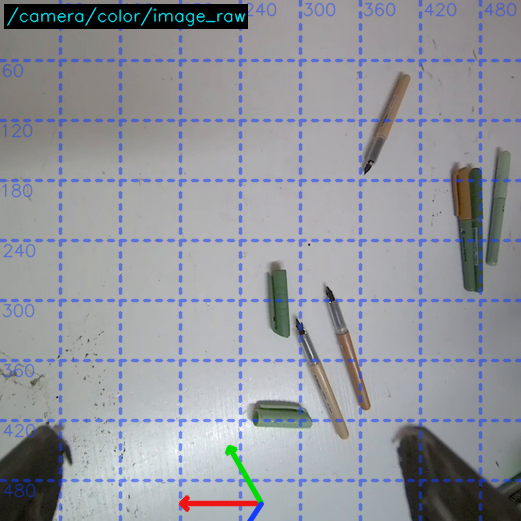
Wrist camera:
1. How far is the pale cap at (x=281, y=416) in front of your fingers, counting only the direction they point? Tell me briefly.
Something like 15.4 centimetres.
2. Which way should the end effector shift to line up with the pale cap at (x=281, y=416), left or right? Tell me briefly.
Confirmed: right.
